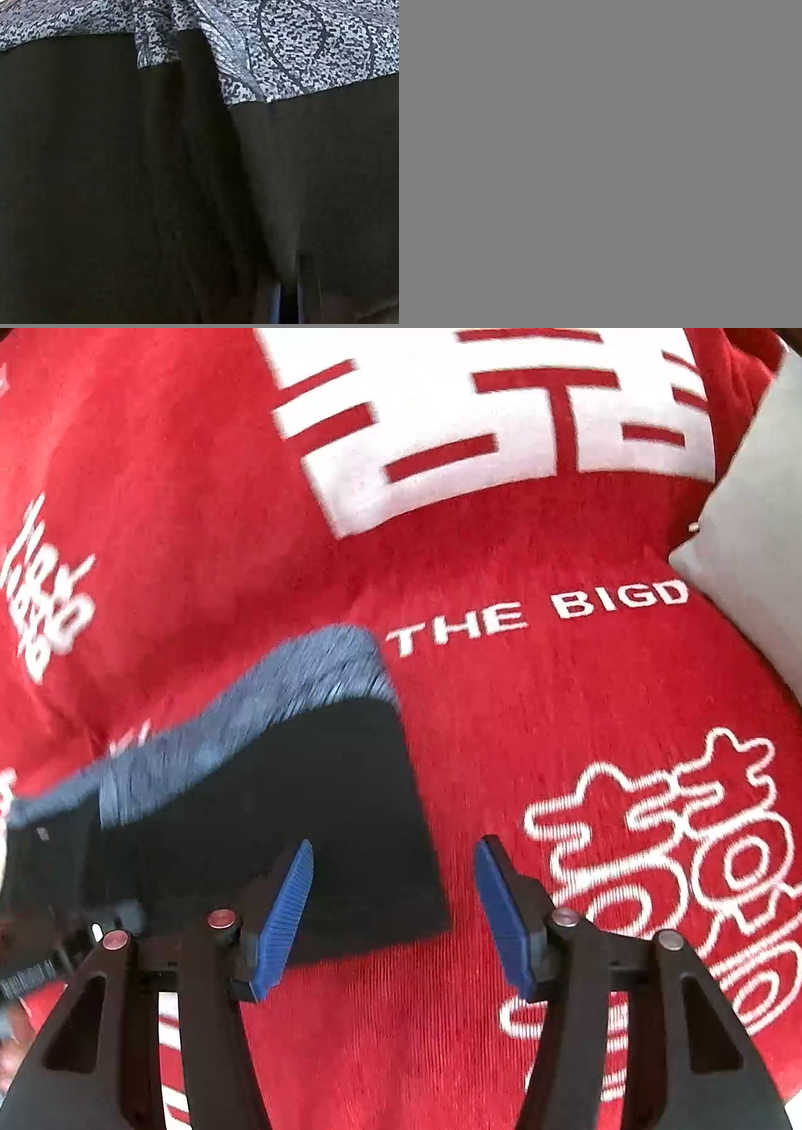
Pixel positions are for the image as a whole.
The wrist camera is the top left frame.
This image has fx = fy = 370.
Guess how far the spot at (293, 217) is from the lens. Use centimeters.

12

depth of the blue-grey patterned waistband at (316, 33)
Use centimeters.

13

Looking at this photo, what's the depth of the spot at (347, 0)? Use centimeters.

14

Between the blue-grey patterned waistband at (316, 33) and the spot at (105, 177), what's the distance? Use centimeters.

10

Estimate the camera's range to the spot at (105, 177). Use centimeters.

14

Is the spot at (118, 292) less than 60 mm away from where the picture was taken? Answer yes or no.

No.

